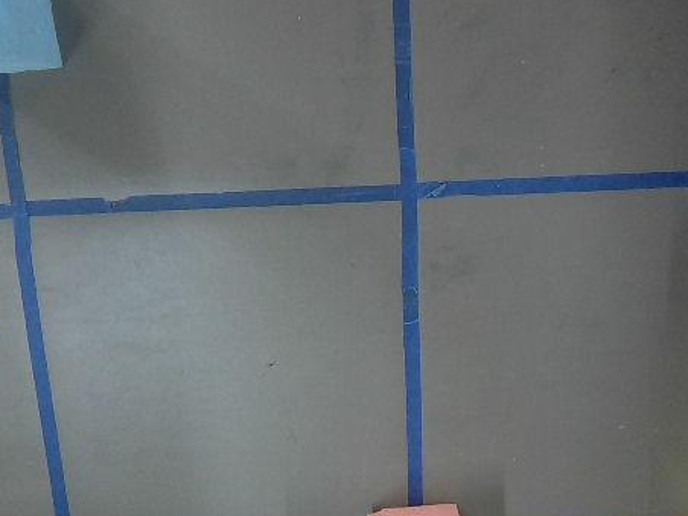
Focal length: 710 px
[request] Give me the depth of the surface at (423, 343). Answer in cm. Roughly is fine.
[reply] Close to 46 cm.
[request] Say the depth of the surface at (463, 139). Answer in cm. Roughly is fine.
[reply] Close to 44 cm.
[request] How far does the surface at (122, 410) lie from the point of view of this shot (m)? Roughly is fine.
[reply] The depth is 0.48 m.
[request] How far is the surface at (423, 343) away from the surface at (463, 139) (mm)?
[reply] The distance is about 132 mm.
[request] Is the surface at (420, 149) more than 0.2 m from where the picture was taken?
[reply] yep
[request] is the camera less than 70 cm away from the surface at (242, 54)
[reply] yep
